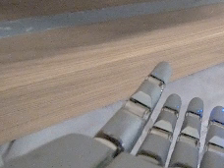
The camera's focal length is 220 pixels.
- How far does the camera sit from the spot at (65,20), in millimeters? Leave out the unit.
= 250
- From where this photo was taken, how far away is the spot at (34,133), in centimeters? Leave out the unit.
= 46.3
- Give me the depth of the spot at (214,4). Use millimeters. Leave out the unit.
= 318
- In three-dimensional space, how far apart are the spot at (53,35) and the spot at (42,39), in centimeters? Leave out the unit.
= 1.0
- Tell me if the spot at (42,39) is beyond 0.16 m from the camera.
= Yes.
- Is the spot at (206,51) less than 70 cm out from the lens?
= Yes.
